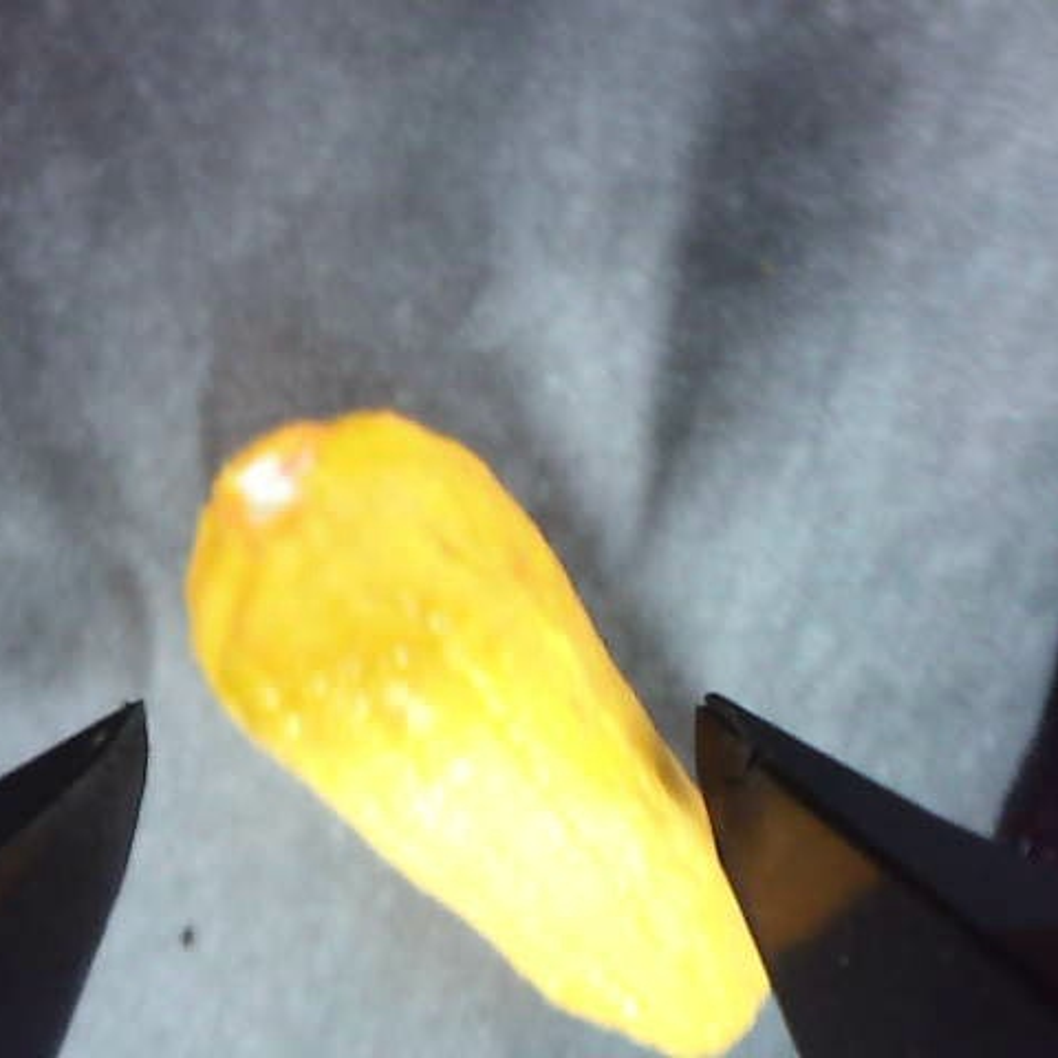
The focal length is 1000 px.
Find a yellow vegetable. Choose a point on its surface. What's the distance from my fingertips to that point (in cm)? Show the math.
Where the fingertips would meet: pixel (423, 732), depth ≈ 13.3 cm
Yellow vegetable: pixel (452, 818), depth ≈ 11.9 cm
Forward = object depth - fingertip depth = 11.9 - 13.3 = -1.4 cm
Right of the fingertips ≈ 0.3 cm
Down from the fingertips ≈ 0.8 cm
Straight-line distance = sqrt(forward^2 + right^2 + down^2) = sqrt((-1.4)^2 + 0.3^2 + 0.8^2) = 1.6 cm
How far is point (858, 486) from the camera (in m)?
0.168
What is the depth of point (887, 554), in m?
0.176
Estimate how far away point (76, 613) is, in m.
0.136
